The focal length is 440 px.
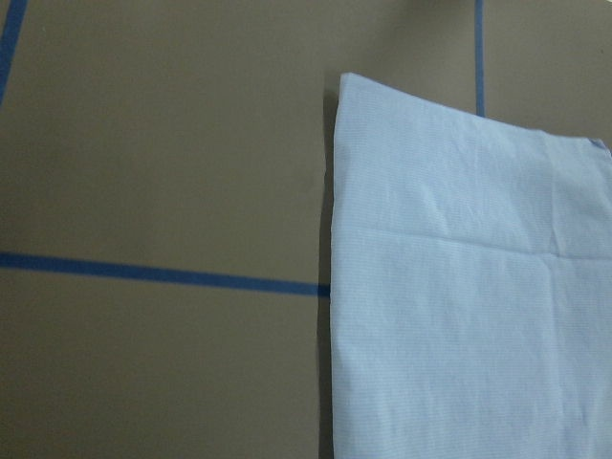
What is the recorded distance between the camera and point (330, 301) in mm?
342

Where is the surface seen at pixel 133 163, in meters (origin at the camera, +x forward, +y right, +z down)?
(0.311, -0.121, -0.048)

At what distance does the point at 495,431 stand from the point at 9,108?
43.7cm

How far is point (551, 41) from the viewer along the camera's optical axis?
494mm

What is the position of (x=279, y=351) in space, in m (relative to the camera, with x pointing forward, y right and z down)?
(0.321, -0.019, 0.086)

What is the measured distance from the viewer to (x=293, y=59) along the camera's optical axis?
1.223ft

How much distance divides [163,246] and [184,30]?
0.558 feet

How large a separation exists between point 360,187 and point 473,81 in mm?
178

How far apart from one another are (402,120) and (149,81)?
0.703ft

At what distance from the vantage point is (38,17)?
1.011 ft

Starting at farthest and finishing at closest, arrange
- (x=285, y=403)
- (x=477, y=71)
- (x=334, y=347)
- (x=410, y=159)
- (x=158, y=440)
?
1. (x=477, y=71)
2. (x=410, y=159)
3. (x=334, y=347)
4. (x=285, y=403)
5. (x=158, y=440)

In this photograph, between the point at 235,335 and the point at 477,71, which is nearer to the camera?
the point at 235,335

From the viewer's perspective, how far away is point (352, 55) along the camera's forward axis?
0.40 m

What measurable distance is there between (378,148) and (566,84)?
10.35 inches

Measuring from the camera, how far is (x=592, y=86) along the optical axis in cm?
50.4

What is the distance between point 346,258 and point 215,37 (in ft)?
0.67

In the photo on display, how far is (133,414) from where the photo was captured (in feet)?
0.92

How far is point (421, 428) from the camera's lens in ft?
1.14

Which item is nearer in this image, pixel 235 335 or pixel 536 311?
pixel 235 335

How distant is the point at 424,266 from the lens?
0.38 meters

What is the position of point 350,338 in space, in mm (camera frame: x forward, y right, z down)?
(341, 34, 81)

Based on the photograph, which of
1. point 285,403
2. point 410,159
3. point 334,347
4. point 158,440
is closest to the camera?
point 158,440

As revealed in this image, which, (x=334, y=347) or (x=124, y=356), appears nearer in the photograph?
(x=124, y=356)
